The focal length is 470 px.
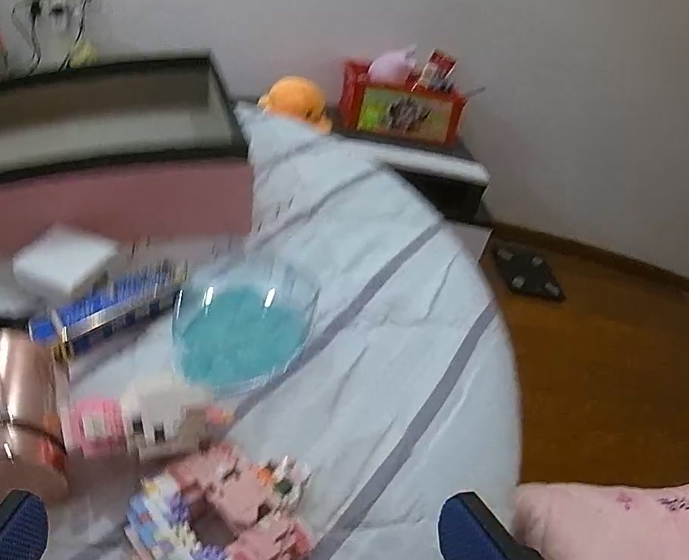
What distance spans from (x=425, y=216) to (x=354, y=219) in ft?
0.190

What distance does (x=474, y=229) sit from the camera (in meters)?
1.298

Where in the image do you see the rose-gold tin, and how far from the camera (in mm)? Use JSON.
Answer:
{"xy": [6, 421], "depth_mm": 115}

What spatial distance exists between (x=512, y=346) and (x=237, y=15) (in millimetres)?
1254

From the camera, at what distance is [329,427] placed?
18.1 centimetres

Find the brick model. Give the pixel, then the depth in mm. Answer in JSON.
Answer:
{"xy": [223, 528], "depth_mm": 129}

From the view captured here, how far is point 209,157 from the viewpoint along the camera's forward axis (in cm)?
23.7

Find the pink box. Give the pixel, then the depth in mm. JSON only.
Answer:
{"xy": [36, 201], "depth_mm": 212}

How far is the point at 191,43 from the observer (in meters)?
1.242

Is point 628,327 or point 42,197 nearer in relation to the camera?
point 42,197

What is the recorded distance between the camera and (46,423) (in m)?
0.125

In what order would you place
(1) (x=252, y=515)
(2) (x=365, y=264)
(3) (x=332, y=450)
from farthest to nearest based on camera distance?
1. (2) (x=365, y=264)
2. (3) (x=332, y=450)
3. (1) (x=252, y=515)

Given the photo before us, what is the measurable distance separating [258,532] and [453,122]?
4.338ft

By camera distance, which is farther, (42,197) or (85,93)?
(85,93)

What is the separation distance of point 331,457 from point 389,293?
0.108 metres

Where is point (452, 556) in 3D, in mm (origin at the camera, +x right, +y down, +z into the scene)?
(29, 63, 96)

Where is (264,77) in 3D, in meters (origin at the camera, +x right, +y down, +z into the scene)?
(-0.215, -0.634, 1.348)

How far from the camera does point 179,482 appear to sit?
0.130m

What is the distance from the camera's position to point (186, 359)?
0.633ft

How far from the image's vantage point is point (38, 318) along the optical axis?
180 mm
